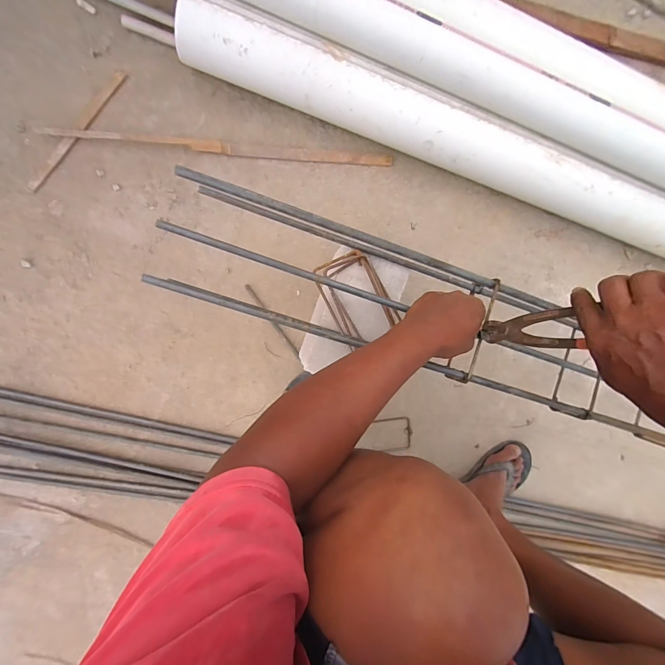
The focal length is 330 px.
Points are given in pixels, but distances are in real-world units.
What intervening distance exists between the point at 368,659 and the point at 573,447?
847 mm

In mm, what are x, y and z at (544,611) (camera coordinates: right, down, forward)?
(306, 402, 479)

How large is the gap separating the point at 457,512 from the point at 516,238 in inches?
28.39

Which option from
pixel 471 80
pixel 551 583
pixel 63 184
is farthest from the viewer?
pixel 63 184

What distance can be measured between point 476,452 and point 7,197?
3.550 feet

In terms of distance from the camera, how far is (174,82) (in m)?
0.633

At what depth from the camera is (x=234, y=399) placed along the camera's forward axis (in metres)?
0.682

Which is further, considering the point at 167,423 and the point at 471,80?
the point at 167,423

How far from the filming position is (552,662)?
382 mm

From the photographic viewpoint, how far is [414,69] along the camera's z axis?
56.1cm

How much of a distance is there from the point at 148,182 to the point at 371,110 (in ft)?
1.435

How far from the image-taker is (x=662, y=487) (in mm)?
843

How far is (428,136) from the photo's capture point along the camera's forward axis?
2.008ft

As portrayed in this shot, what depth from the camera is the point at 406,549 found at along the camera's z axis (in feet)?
0.668

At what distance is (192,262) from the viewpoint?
2.149 ft

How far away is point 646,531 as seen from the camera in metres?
0.840

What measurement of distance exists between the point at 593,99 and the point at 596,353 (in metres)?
0.525

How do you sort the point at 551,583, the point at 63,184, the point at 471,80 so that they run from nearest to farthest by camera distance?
the point at 551,583, the point at 471,80, the point at 63,184

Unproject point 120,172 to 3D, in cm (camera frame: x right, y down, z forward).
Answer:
(-40.4, -30.4, 63.3)

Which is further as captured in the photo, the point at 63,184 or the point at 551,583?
the point at 63,184

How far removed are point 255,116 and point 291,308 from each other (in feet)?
1.269

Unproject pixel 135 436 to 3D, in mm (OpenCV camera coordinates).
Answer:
(-391, 206, 663)
